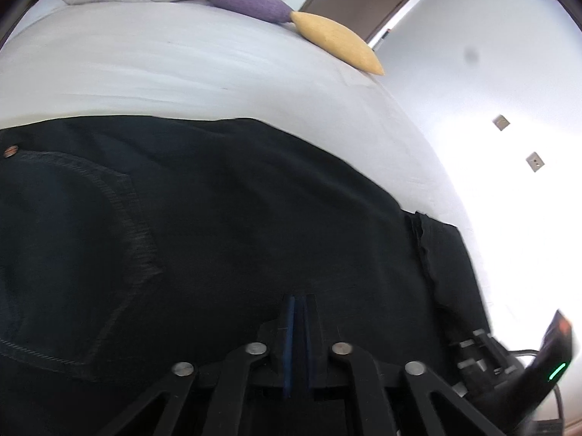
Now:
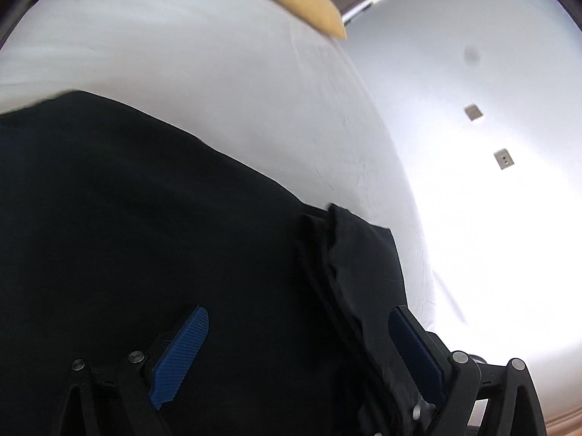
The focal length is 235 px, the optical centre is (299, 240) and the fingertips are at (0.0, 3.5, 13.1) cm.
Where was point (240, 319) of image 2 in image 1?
[387, 277]
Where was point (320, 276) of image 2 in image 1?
[417, 253]
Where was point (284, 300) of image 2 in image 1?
[406, 267]
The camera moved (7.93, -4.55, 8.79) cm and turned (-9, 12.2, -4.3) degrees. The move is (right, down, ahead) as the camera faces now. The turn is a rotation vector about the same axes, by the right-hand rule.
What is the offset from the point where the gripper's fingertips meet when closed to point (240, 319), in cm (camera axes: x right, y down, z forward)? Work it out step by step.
Match in image 1: (387, 277)
Lens distortion: too large to triangulate
Estimated depth ≈ 13.6 cm
Right of the camera ≈ -3.7 cm
Down from the camera ≈ 4.9 cm
Offset = (right, down, depth) − fingertips = (-3.7, 4.9, 13.6) − (0.0, 3.5, 13.1) = (-3.7, 1.4, 0.5) cm
Would the fingertips close on that exact spot? maybe
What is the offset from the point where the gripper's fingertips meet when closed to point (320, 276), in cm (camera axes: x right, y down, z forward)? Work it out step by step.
Match in image 1: (417, 253)
Lens distortion: small
Without the rotation = (417, 253) rotated by (9, -12.2, 4.3) degrees = (360, 223)
Disparity in y = 223 − 276 = -53 px
Pixels from centre = 223 − 240 = -17 px
Depth = (focal length × move down − pixels from centre × move ahead) / disparity = (235 × (-4.55) − (-17) × 8.79) / (-53) = (-1069.25 − (-149.43)) / (-53) = -919.82 / (-53) = 17.4 cm
Right of the camera = (x − centre x) × depth / focal length = (320 − 299) × 17.4 / 235 = 1.6 cm
Down from the camera = (y − centre y) × depth / focal length = (276 − 240) × 17.4 / 235 = 2.7 cm
Offset = (right, down, depth) − fingertips = (1.6, 2.7, 17.4) − (0.0, 3.5, 13.1) = (1.6, -0.8, 4.3) cm
Would the fingertips close on that exact spot? no
